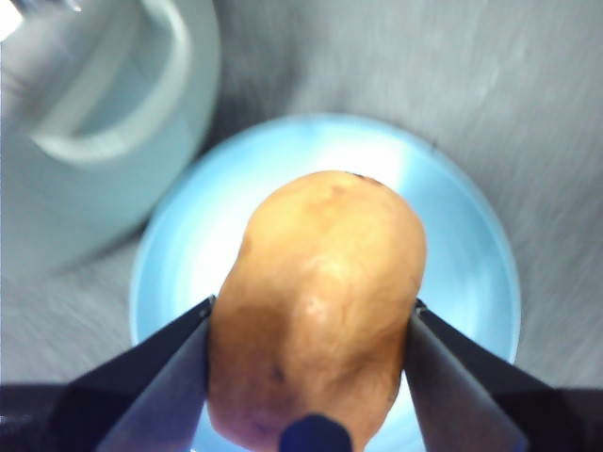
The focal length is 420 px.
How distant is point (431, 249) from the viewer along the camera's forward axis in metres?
0.238

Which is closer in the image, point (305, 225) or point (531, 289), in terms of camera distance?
point (305, 225)

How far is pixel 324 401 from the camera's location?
93 mm

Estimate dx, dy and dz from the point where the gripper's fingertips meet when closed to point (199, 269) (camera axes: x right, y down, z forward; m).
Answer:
(-0.064, 0.000, 0.115)

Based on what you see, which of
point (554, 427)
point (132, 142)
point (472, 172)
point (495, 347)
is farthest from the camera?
point (472, 172)

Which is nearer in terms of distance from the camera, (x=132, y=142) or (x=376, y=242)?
(x=376, y=242)

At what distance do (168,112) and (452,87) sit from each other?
178 mm

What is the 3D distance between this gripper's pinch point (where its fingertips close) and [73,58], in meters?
0.113

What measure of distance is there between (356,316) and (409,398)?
0.158 metres

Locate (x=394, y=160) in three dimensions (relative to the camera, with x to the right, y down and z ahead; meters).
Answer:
(0.048, -0.036, 0.239)

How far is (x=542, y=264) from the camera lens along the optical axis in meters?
0.234

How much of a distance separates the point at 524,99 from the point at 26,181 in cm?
25.2

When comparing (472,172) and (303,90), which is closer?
(472,172)

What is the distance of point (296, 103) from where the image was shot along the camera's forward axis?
26.5 centimetres

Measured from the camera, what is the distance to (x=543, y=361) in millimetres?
229

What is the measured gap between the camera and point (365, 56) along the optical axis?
264 millimetres

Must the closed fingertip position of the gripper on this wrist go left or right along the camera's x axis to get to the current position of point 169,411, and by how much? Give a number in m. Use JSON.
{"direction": "left", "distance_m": 0.030}

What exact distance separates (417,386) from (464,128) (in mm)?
181

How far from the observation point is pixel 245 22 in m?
0.279

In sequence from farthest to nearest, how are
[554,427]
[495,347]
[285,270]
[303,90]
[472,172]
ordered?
[303,90], [472,172], [495,347], [285,270], [554,427]

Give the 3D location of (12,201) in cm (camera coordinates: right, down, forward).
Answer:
(-11.3, -0.9, 16.3)

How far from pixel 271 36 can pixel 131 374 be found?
244 mm

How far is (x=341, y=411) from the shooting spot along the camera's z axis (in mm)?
95

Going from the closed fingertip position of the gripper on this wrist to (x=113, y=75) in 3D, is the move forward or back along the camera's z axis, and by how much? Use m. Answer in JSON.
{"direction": "forward", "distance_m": 0.021}

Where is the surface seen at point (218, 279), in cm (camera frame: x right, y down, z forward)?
(-5.3, 3.2, 24.9)

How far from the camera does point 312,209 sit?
0.106 m

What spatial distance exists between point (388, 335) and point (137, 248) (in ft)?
0.666
